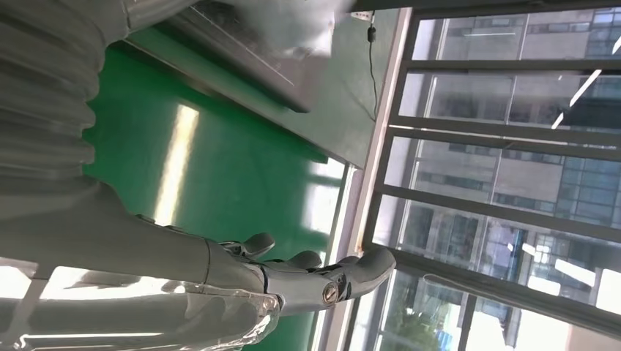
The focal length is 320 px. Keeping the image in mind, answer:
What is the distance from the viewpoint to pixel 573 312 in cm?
209.0

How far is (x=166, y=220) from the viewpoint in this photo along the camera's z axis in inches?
14.72
